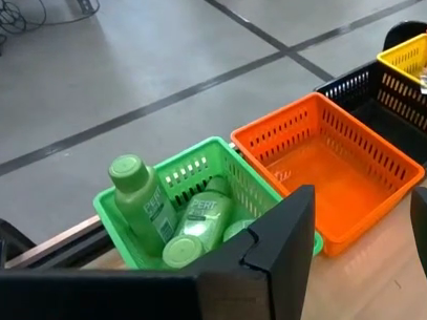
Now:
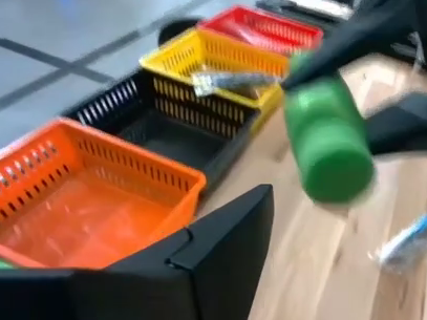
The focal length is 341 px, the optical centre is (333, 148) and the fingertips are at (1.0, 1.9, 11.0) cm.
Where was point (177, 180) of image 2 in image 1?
[395, 168]
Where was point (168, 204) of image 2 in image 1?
[380, 185]
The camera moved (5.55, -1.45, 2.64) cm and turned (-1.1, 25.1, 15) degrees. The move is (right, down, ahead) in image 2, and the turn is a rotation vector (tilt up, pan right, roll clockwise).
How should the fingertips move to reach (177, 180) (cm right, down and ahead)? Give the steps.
In image 1: (395, 168)
Lens distortion: small
Without the rotation = (395, 168) rotated by (1.1, -25.1, -15) degrees = (247, 165)
Shift in x = 247 - 177 = 70 px
Pixels from centre = 247 - 333 = -86 px
Depth = (focal length · move right - pixels from centre · move ahead) / shift = (341 · 5.55 - (-86) · 2.64) / 70 = (1892.55 - (-227.04)) / 70 = 2119.59 / 70 = 30.3 cm
Right of the camera = (x - centre x) · depth / focal length = (177 - 333) · 30.3 / 341 = -13.9 cm
Down from the camera = (y - centre y) · depth / focal length = (180 - 148) · 30.3 / 341 = 2.8 cm
From the fingertips = (right, down, depth) - fingertips = (-13.9, 2.8, 30.3) - (1.0, 1.9, 11.0) = (-14.9, 0.9, 19.3) cm
If I closed now, would that point be between the fingertips? no
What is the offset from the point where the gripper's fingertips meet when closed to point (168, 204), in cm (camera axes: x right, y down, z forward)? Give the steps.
In image 1: (380, 185)
Lens distortion: small
Without the rotation = (380, 185) rotated by (1.1, -25.1, -15) degrees = (237, 186)
Shift in x = 237 - 168 = 69 px
Pixels from centre = 237 - 333 = -96 px
Depth = (focal length · move right - pixels from centre · move ahead) / shift = (341 · 5.55 - (-96) · 2.64) / 69 = (1892.55 - (-253.44)) / 69 = 2145.99 / 69 = 31.1 cm
Right of the camera = (x - centre x) · depth / focal length = (168 - 333) · 31.1 / 341 = -15.0 cm
Down from the camera = (y - centre y) · depth / focal length = (204 - 148) · 31.1 / 341 = 5.1 cm
From the fingertips = (right, down, depth) - fingertips = (-15.0, 5.1, 31.1) - (1.0, 1.9, 11.0) = (-16.0, 3.2, 20.1) cm
If I closed now, would that point be between the fingertips? no
